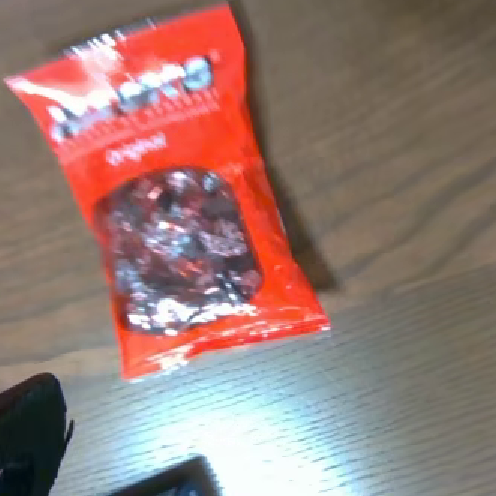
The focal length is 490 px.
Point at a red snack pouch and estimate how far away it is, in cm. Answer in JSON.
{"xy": [137, 105], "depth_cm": 23.7}
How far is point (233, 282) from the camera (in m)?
0.23
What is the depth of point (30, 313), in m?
0.27
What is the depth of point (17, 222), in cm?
27.2
